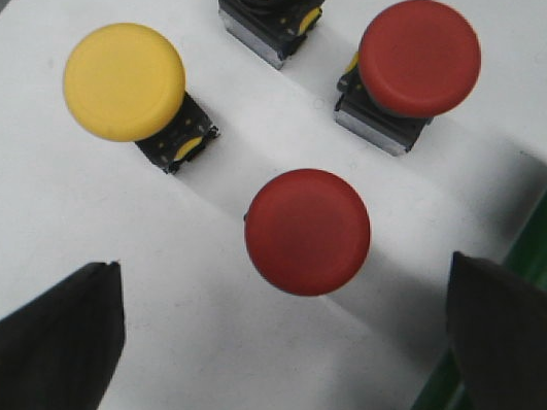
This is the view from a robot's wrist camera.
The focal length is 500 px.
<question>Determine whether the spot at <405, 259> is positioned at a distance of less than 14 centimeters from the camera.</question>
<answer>no</answer>
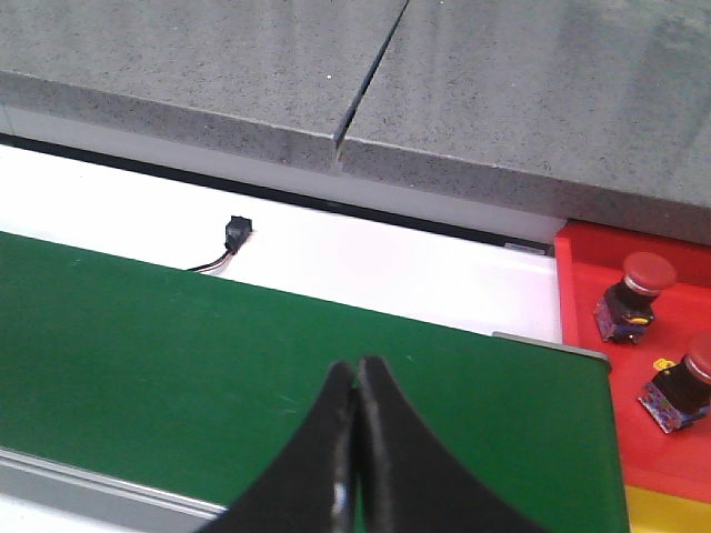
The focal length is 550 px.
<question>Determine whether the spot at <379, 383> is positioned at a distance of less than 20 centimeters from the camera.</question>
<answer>yes</answer>
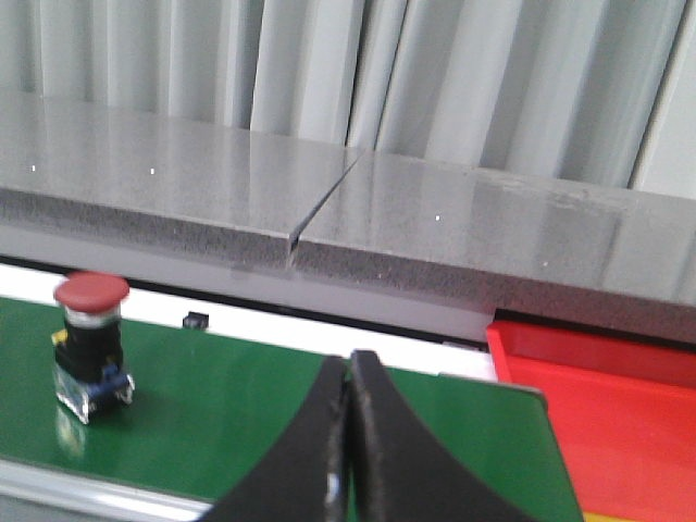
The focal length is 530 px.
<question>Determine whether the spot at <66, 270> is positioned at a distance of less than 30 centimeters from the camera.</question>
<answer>no</answer>
